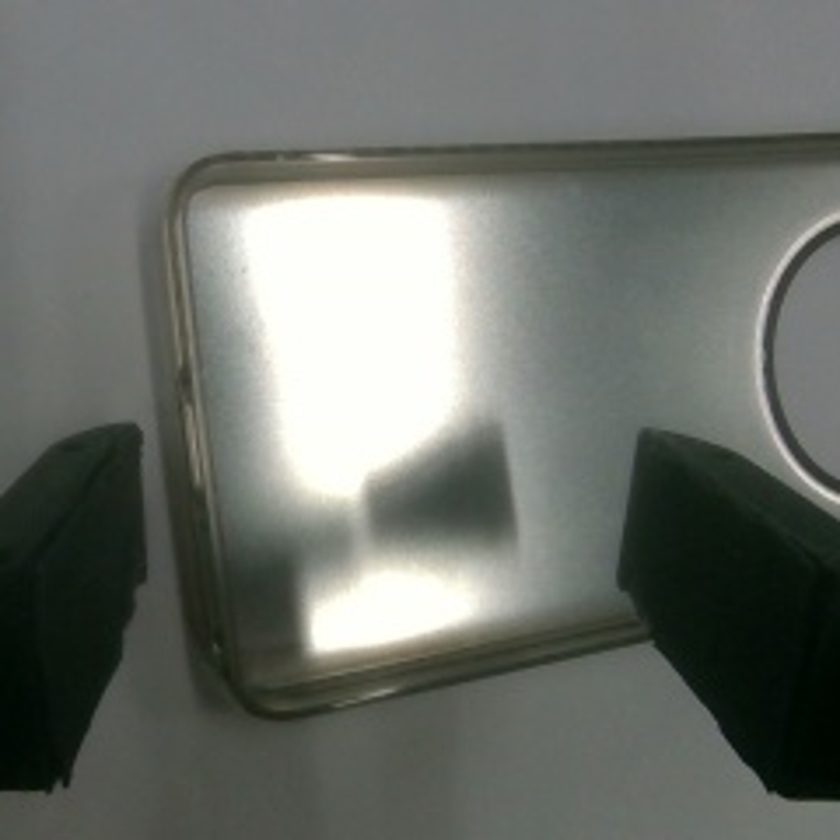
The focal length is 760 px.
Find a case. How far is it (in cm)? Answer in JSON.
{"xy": [551, 330], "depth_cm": 12.9}
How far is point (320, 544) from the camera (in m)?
0.120
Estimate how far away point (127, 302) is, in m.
0.111
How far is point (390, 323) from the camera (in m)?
0.122
